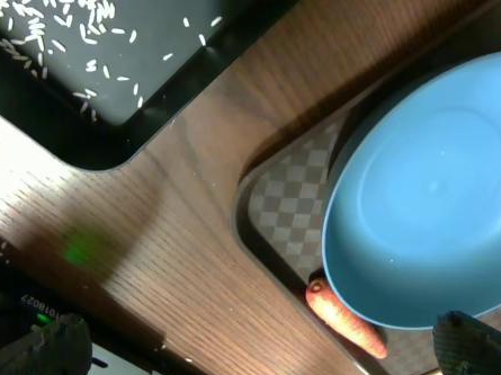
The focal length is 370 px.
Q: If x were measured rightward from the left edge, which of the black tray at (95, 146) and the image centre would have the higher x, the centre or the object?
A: the centre
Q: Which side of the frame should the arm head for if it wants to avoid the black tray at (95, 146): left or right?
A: right
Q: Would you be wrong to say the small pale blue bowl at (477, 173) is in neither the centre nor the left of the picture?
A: no
